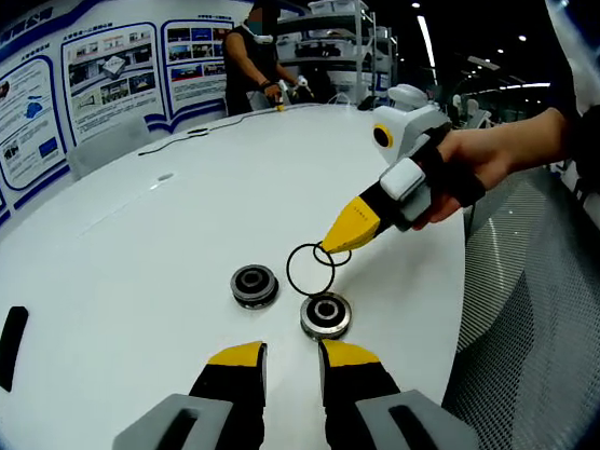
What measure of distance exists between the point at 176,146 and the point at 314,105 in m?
1.15

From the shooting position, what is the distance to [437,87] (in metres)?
3.82

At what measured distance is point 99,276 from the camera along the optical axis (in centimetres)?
21.7

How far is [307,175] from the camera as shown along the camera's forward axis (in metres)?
0.44

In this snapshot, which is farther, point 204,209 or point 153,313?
point 204,209

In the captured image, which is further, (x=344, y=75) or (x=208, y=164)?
(x=344, y=75)

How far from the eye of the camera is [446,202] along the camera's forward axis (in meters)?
0.19

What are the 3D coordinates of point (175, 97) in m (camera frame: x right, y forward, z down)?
(-1.244, 1.817, -1.325)

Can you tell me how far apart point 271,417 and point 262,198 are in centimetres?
30.8

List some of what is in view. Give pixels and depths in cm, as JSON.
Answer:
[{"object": "wheels", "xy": [256, 284], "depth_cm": 19.5}, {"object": "person", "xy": [258, 53], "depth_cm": 117.7}]

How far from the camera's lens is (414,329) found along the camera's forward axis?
172mm

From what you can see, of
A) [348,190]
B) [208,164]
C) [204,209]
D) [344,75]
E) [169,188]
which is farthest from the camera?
[344,75]

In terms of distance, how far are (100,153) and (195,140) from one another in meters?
0.48

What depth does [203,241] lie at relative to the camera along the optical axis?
0.914 feet

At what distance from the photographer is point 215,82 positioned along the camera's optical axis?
211.0 cm

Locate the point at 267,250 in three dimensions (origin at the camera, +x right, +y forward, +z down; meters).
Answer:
(-0.038, 0.263, 0.030)

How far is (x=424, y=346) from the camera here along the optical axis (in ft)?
0.51

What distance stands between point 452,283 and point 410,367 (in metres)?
0.12
